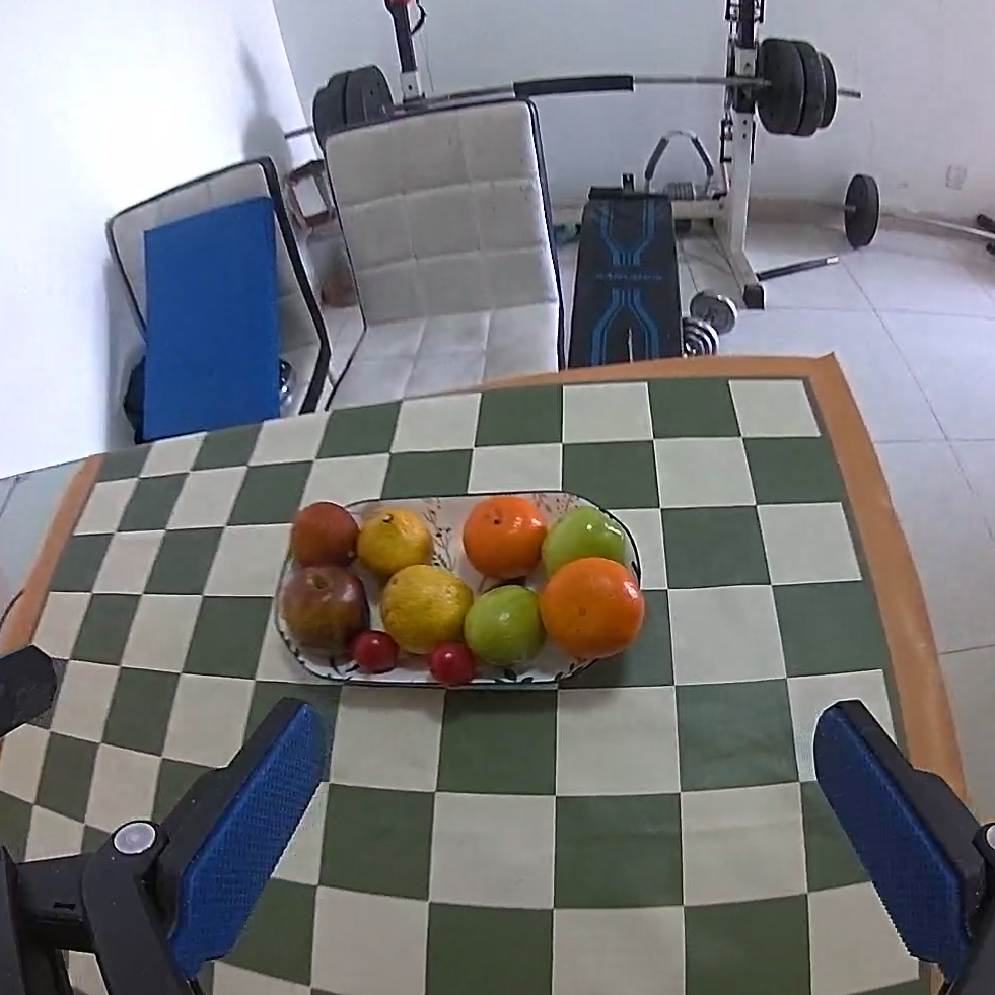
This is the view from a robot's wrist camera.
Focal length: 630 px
Assuming the lens faces south, is the brownish apple near (327,608) east or west of the green apple near (501,621)? Format: JSON
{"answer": "east"}

Working rightmost-first in the camera view, which should be grasped before the other, the brownish apple near (327,608) or the green apple near (501,621)? Format: JSON
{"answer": "the green apple"}

